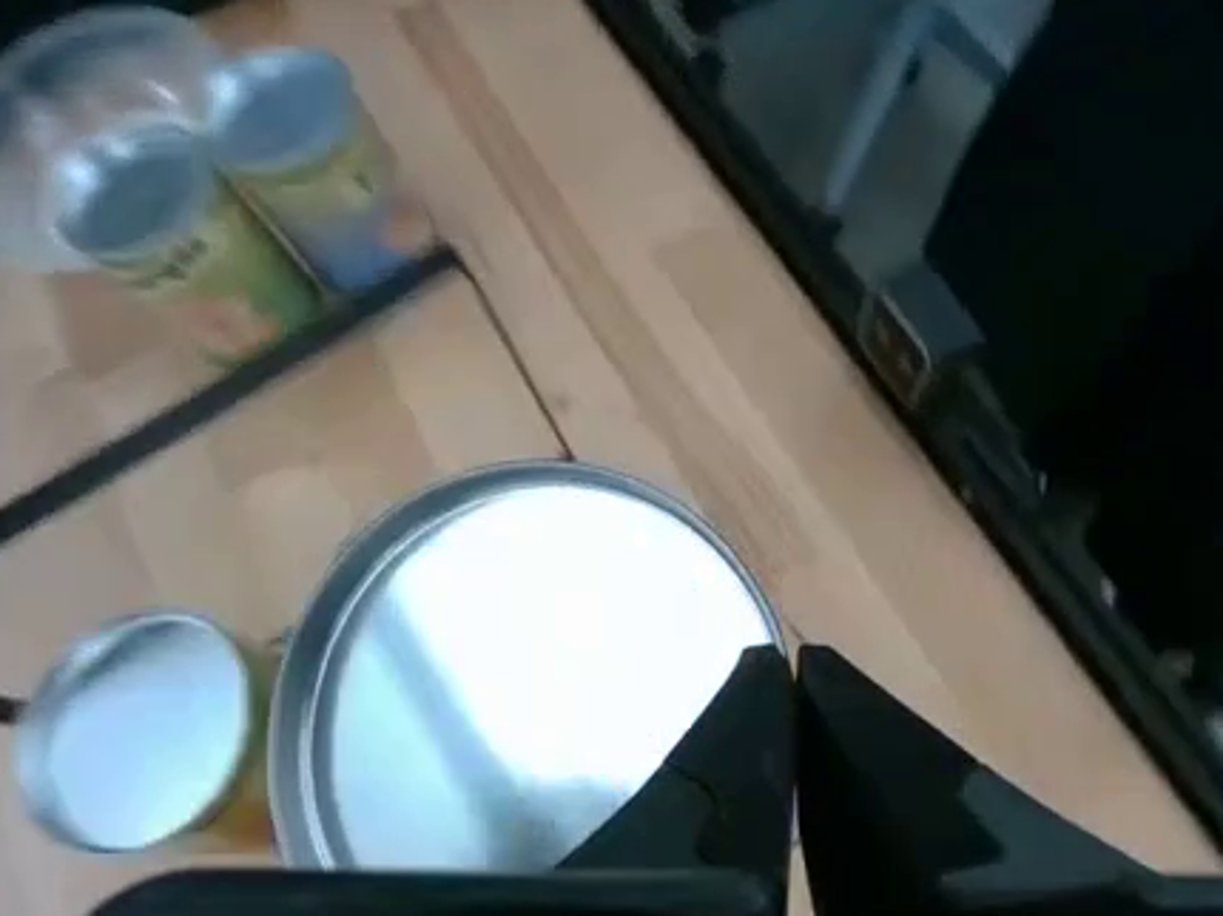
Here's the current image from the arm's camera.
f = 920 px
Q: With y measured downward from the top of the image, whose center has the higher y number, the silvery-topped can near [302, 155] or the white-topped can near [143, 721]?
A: the white-topped can
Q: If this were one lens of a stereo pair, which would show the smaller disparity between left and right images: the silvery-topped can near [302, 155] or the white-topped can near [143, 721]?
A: the silvery-topped can
